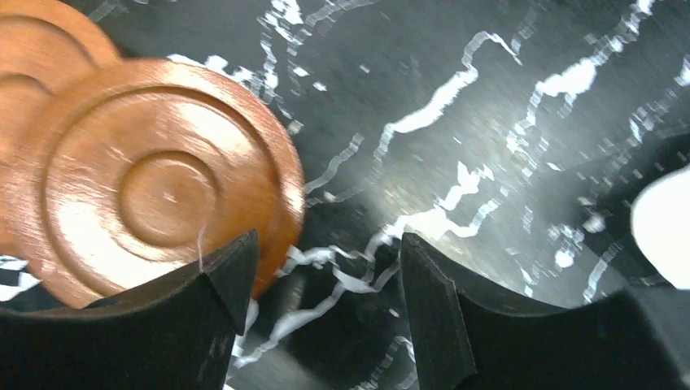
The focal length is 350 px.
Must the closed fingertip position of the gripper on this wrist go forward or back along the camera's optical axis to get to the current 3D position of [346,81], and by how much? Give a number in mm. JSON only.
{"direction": "forward", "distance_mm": 20}

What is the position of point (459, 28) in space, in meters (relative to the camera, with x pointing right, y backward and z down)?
(0.055, -0.170, -0.082)

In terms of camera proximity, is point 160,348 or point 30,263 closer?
point 160,348

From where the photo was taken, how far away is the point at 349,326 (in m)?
0.162

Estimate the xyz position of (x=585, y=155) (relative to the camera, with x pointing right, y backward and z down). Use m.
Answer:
(0.113, -0.164, -0.020)

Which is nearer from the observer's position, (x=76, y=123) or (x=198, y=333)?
(x=198, y=333)

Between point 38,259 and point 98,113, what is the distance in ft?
0.229

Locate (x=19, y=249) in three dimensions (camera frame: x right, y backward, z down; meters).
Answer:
(-0.144, -0.155, 0.022)

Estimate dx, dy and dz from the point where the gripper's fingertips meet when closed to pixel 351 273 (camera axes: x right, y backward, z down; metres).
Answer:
(0.011, -0.014, 0.017)

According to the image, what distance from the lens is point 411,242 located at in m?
0.129

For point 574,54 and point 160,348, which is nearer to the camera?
point 160,348

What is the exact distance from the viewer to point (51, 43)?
0.153 metres

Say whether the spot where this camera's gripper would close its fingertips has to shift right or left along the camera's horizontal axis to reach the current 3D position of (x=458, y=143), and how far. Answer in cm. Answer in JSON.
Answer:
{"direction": "right", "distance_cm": 6.1}

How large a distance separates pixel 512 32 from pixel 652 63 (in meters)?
0.068

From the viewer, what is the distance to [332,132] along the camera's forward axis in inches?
6.62

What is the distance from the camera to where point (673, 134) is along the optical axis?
163 mm

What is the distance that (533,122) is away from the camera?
166 mm

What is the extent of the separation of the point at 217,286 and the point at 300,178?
2.67 inches

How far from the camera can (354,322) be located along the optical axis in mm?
162

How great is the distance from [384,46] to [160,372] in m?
0.158

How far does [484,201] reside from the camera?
16.4 cm

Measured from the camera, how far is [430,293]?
0.098m

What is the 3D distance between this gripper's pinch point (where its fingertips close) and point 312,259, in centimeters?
2.0

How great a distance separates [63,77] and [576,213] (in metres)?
0.241

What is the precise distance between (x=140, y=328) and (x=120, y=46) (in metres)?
0.166
